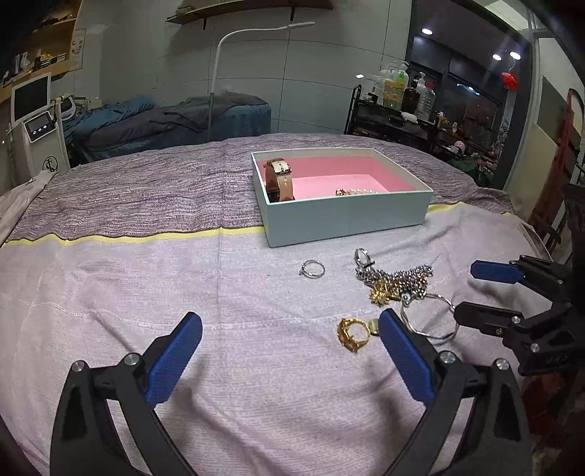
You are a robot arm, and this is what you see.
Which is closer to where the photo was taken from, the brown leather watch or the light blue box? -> The light blue box
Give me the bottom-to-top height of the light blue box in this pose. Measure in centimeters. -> 4.5 cm
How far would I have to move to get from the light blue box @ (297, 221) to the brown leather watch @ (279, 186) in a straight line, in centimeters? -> 5.7 cm
